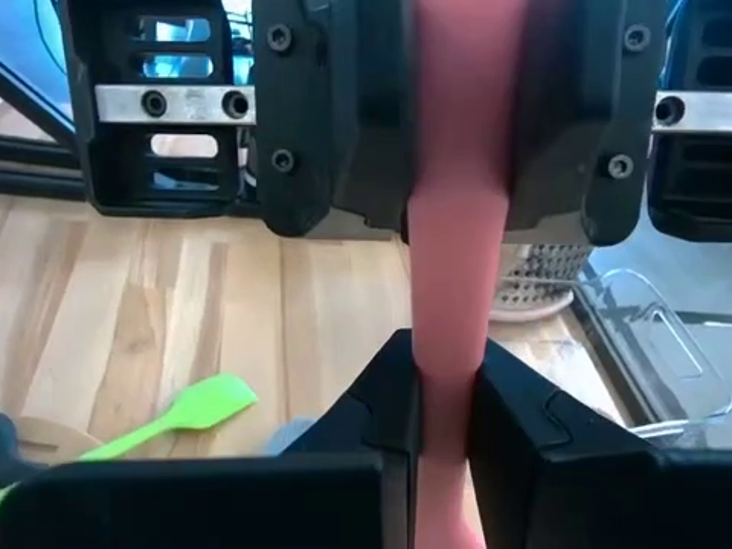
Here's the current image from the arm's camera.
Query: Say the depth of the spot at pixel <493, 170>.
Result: 6.0 cm
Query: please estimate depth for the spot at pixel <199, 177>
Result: 13.5 cm
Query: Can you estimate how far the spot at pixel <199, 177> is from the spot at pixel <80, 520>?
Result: 11.1 cm
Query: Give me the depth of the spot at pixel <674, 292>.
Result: 224.1 cm
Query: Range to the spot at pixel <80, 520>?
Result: 3.6 cm
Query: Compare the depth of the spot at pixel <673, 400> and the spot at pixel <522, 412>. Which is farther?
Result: The spot at pixel <673, 400>
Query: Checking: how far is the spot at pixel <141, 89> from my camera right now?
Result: 11.8 cm
